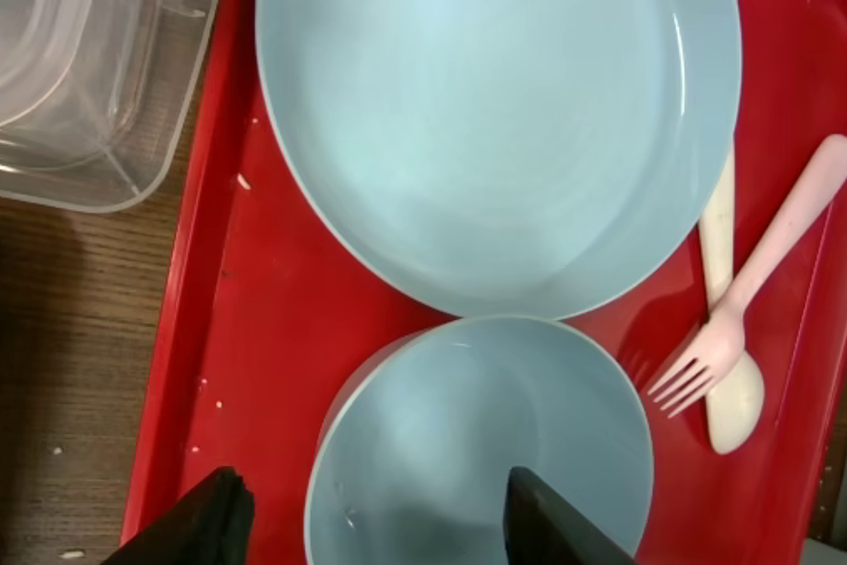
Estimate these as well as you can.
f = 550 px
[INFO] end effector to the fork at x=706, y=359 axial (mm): 119
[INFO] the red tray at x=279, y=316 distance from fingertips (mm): 106
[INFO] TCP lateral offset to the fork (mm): right by 135
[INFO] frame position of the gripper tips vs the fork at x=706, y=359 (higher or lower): lower
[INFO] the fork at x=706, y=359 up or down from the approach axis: down
